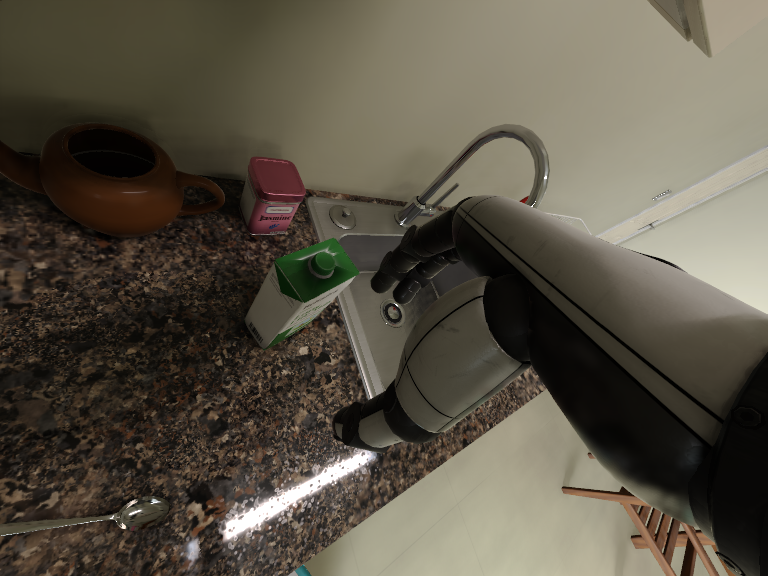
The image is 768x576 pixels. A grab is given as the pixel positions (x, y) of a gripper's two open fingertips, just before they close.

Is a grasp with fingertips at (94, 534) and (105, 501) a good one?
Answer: Yes

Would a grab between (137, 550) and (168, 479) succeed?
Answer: Yes

